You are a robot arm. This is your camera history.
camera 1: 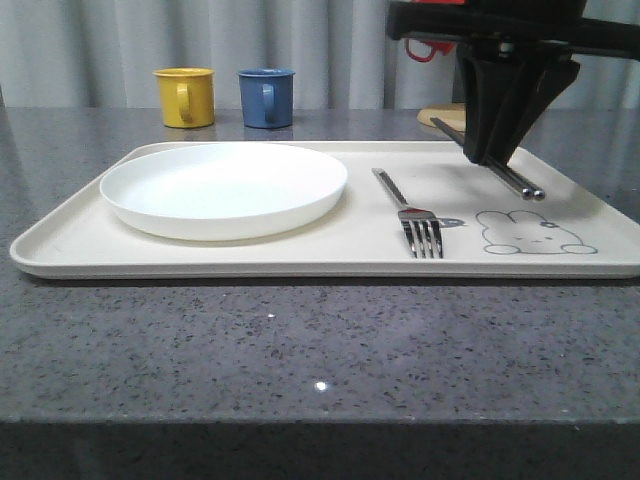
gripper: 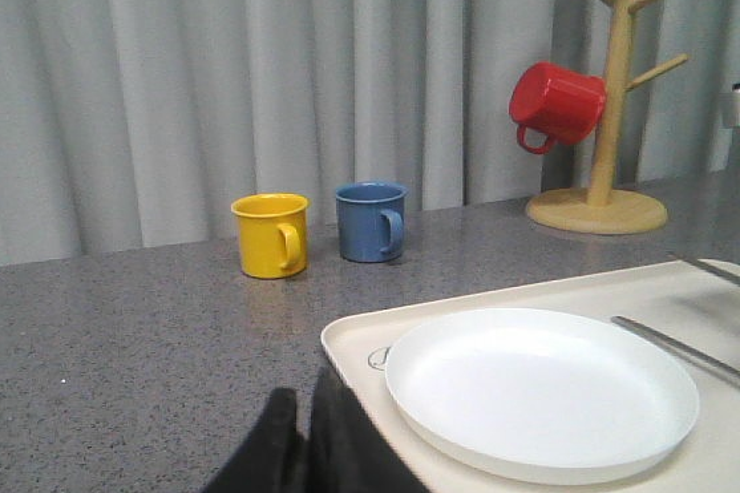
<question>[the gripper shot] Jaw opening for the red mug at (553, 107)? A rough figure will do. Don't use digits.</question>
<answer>Four inches.</answer>
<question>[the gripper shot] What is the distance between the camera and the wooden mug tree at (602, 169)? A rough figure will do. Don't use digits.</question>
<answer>Twenty-nine inches.</answer>
